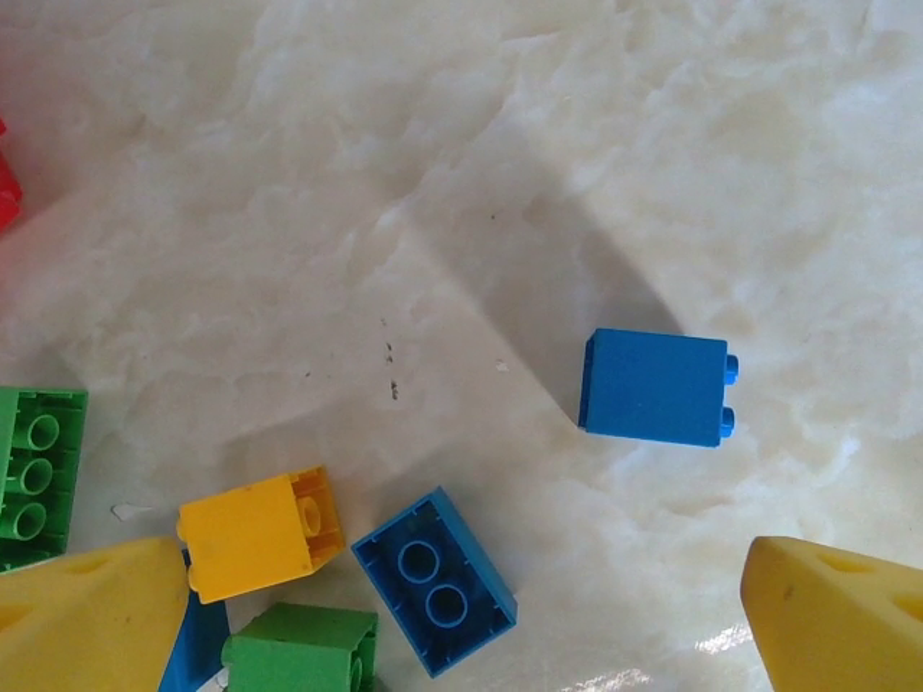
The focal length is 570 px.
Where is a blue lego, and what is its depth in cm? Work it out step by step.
Location: (424, 561)
Edges: (394, 517), (479, 648)
Span in the image = sqrt((479 - 394)^2 + (648 - 517)^2) = 156 px
Physical span ≈ 4.8 cm
Depth = focal length * physical span / span in the image = 570 * 4.8 / 156 = 17.5 cm
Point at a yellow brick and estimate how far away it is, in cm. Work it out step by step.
Location: (270, 532)
Edges: (246, 486), (273, 584)
Span in the image = sqrt((273 - 246)^2 + (584 - 486)^2) = 102 px
Physical span ≈ 3.1 cm
Depth = focal length * physical span / span in the image = 570 * 3.1 / 102 = 17.3 cm
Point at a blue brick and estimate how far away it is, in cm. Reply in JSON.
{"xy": [193, 663], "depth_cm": 18.6}
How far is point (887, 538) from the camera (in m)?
0.183
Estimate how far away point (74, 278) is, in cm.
22.8
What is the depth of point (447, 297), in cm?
20.9
